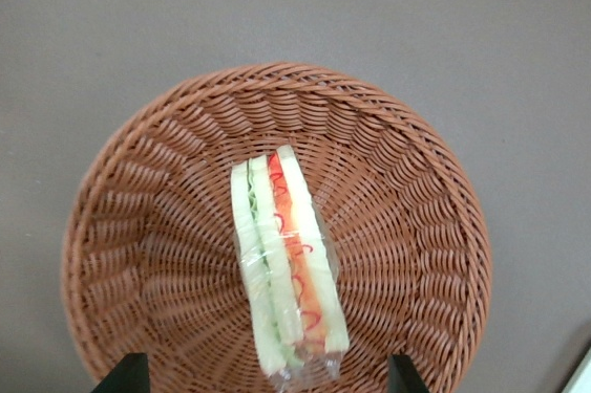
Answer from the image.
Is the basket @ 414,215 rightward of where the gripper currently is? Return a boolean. true
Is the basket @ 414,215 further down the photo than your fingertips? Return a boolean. False.
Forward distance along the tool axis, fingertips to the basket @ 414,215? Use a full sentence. For the fingertips to be even with the basket @ 414,215, the arm must advance 15.3 cm.
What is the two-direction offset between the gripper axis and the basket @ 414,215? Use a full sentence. To center the basket @ 414,215 on the tool axis, the gripper moves 9.8 cm right and 3.9 cm up.
